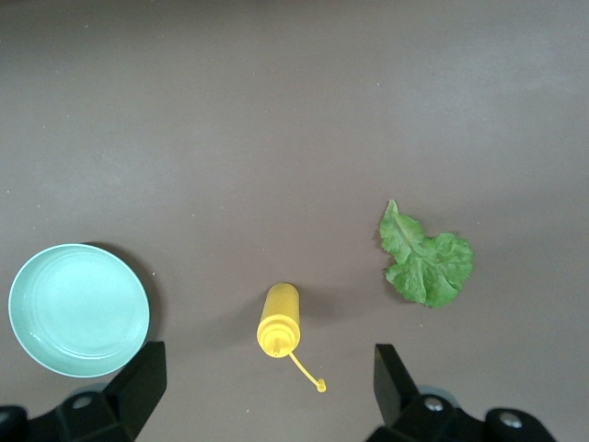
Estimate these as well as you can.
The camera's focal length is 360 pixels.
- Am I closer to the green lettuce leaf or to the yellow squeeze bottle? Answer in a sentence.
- From the fingertips, the nearer of the green lettuce leaf and the yellow squeeze bottle is the yellow squeeze bottle.
